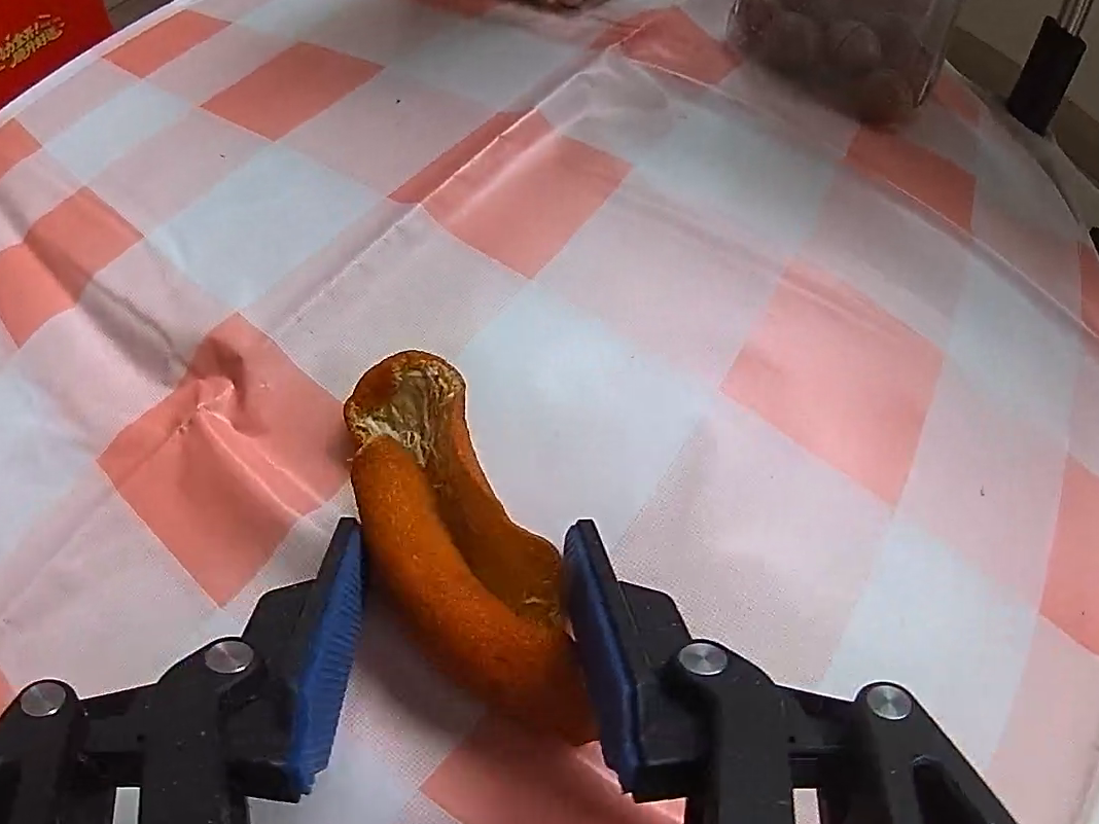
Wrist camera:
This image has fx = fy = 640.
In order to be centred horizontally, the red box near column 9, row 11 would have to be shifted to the right.
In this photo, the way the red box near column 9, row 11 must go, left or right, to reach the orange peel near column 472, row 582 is right.
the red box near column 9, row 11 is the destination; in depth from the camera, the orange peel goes farther
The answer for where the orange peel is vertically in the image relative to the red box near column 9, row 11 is down.
